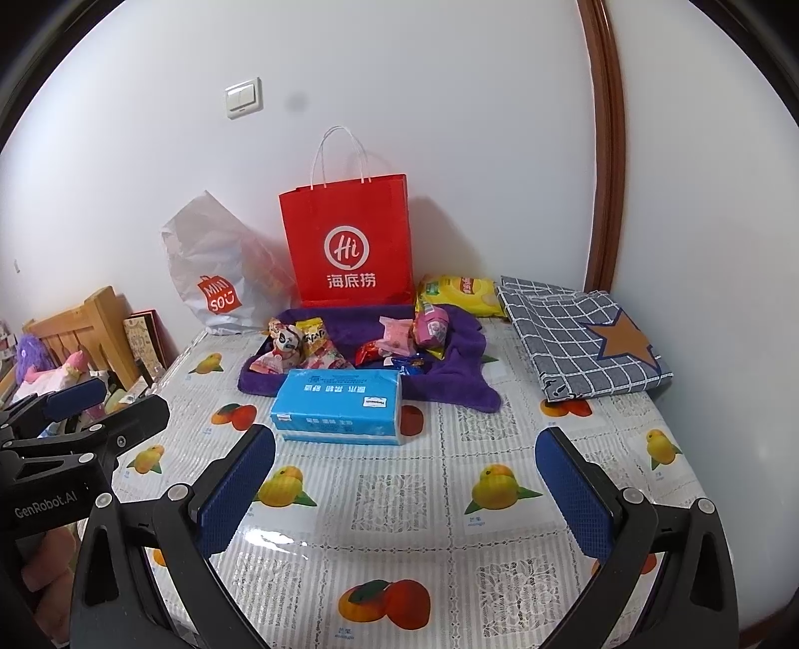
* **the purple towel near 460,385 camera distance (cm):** 40.1
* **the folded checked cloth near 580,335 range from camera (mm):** 499
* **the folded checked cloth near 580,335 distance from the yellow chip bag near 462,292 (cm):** 24.5
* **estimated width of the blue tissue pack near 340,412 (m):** 0.094
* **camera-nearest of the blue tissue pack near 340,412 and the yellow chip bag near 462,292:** blue tissue pack
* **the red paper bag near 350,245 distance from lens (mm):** 526
